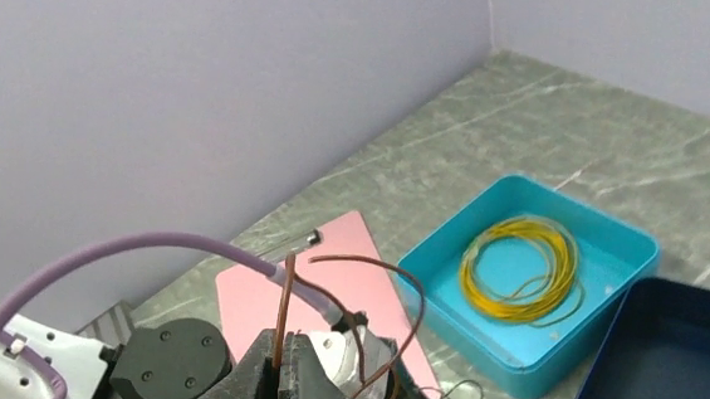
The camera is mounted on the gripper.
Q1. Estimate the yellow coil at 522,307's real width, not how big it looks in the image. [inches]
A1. Around 4.6 inches, I'd say.

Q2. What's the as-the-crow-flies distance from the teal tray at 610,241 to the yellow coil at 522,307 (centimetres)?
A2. I'd say 10.9 centimetres.

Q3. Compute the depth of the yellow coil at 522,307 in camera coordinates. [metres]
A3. Approximately 0.540 metres.

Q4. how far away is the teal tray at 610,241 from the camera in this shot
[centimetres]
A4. It's 53.8 centimetres away.

